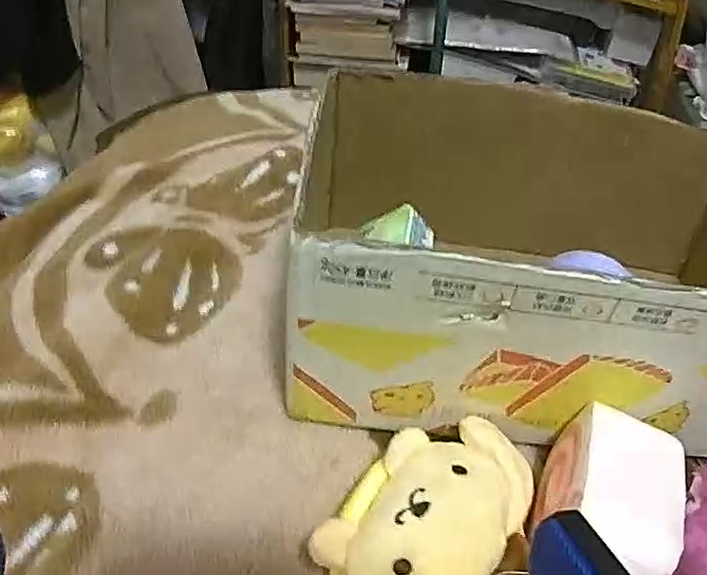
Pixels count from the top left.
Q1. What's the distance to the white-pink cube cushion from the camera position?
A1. 8.9 inches

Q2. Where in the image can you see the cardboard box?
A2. (542,340)

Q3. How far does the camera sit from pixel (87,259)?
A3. 15.5 inches

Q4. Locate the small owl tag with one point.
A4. Not in this picture

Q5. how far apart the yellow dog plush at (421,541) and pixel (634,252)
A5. 9.9 inches

